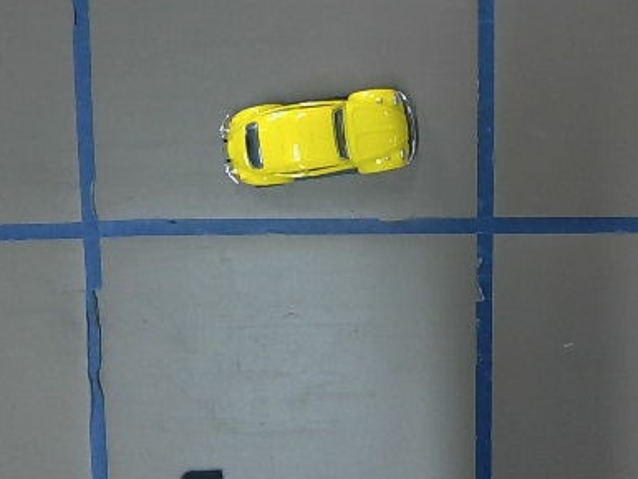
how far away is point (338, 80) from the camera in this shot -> 0.458 metres
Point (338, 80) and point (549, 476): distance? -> 0.278 metres
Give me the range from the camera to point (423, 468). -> 0.483 metres
